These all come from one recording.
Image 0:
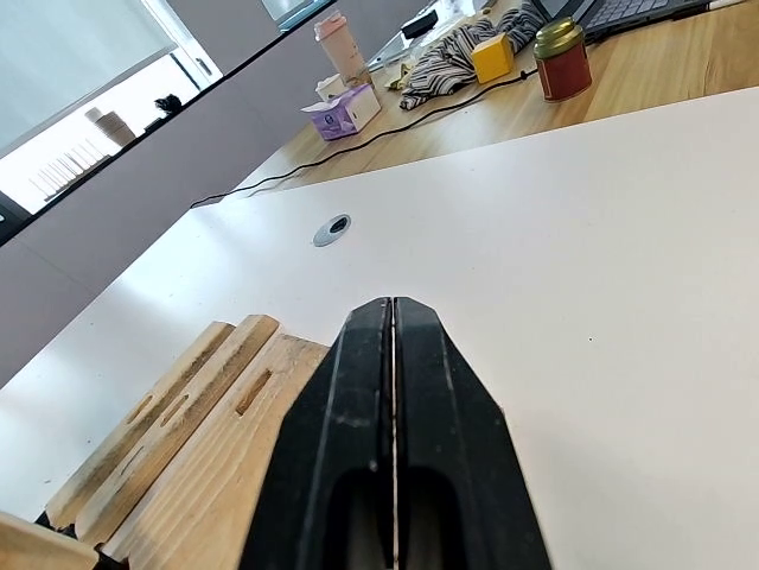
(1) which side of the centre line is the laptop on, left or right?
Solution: right
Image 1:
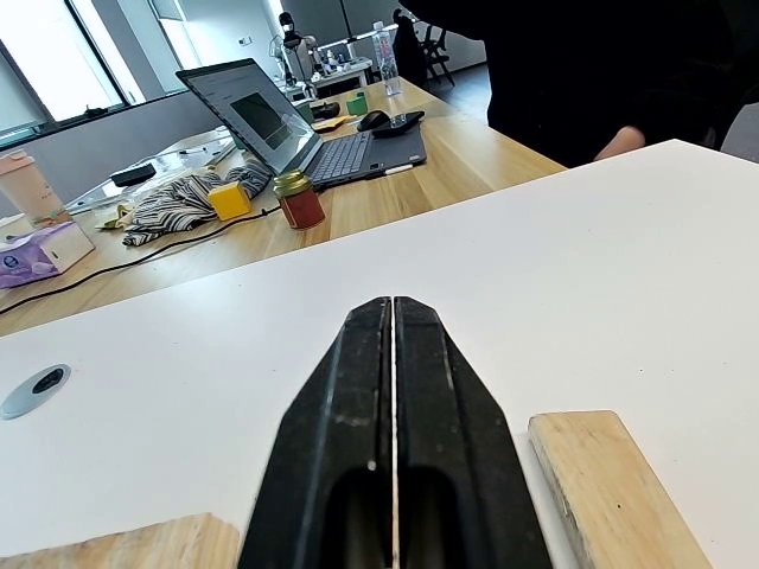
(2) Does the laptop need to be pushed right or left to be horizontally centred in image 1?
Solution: right
